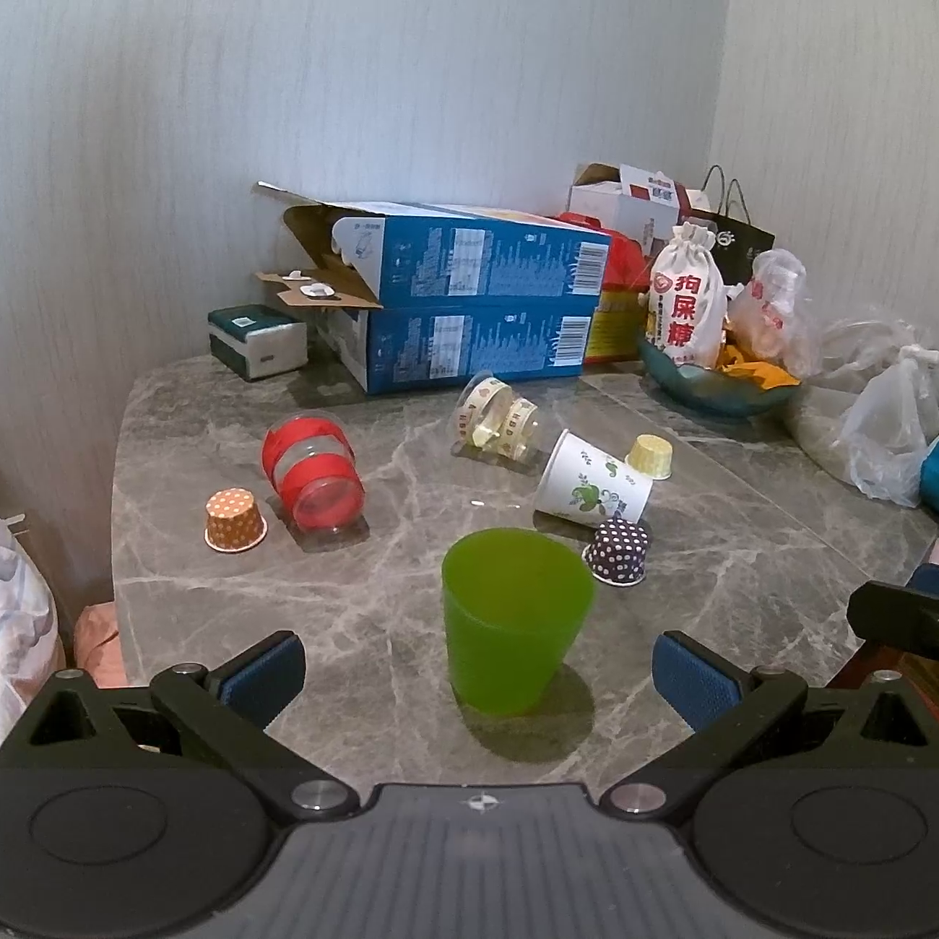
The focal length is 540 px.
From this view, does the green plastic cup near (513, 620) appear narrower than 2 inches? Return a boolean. False
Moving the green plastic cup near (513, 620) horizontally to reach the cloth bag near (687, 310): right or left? Right.
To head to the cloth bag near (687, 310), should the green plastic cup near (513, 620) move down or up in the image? Up.
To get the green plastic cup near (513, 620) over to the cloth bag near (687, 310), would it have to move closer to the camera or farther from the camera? Farther.
